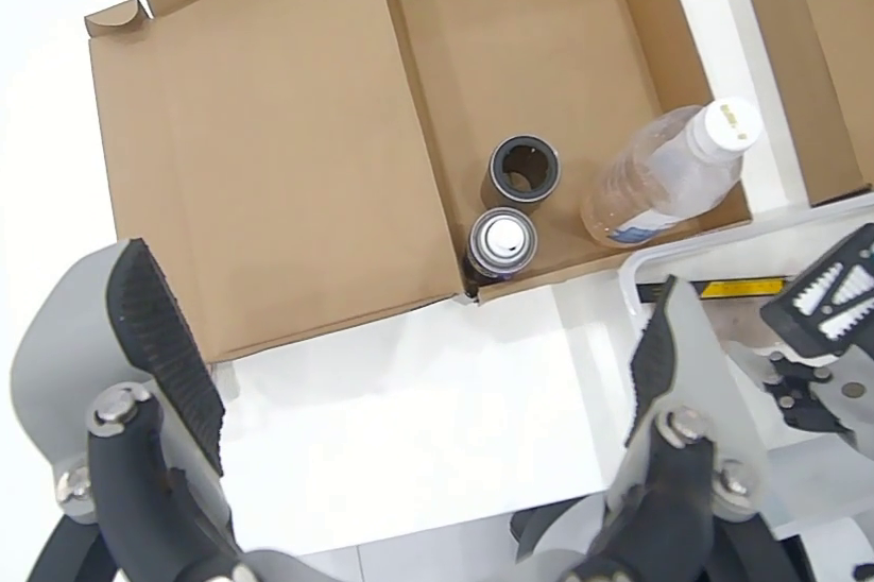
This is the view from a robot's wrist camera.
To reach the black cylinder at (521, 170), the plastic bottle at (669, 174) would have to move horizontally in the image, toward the left.
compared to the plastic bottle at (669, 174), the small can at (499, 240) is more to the left in this shot.
